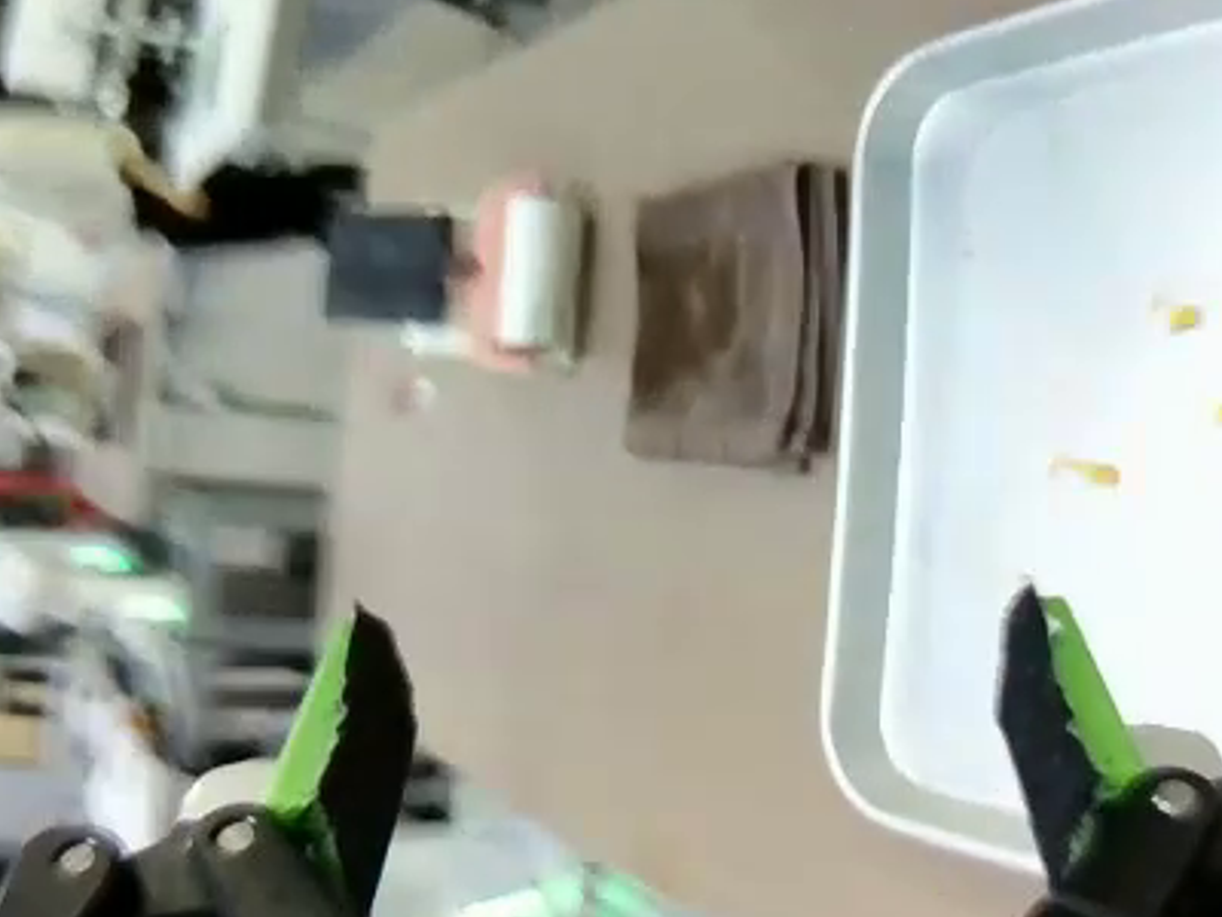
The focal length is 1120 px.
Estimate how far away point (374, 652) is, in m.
0.13
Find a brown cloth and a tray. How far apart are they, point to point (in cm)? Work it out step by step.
Brown cloth: pixel (734, 368), depth ≈ 61.4 cm
Tray: pixel (1177, 212), depth ≈ 40.8 cm
Difference in the image plane ≈ 17.8 cm
Depth difference = 61.4 − 40.8 = 20.6 cm
Straight-line distance = √(difference in the image plane² + depth difference²) = √(17.8² + 20.6²) = 27.2 cm
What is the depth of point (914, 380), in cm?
51.0
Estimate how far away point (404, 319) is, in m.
0.75
